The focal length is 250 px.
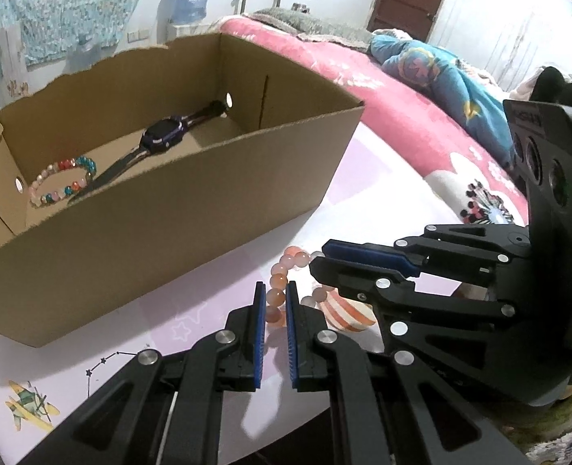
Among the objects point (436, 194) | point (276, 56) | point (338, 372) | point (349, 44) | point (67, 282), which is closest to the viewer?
point (338, 372)

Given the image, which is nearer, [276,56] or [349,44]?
[276,56]

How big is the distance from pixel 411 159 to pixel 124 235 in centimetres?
33.5

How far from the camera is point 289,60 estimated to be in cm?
17.8

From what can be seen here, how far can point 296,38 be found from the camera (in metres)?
0.53

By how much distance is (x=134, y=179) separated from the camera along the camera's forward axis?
0.269 ft

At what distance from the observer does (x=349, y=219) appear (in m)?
0.24

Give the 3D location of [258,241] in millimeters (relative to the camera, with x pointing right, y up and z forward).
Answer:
(-23, -7, 208)

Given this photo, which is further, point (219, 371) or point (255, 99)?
point (255, 99)

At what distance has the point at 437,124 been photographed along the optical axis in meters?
0.39

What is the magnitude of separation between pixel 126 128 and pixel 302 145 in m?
0.24

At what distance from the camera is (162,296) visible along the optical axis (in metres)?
0.17

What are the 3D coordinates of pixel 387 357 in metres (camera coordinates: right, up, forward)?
(0.034, -0.041, 0.070)

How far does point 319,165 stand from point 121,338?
19.3 centimetres

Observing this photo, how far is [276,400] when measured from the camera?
0.466ft

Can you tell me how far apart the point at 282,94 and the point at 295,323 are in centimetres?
19.7

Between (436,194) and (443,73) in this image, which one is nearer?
(436,194)

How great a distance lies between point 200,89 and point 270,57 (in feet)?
0.42

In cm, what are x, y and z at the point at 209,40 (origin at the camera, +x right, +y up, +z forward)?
(-8.9, 22.9, 22.2)

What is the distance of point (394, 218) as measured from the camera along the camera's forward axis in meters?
0.24

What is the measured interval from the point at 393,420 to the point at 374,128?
36.1 cm

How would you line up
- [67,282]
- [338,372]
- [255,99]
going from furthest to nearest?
1. [255,99]
2. [67,282]
3. [338,372]

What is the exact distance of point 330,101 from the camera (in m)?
0.17
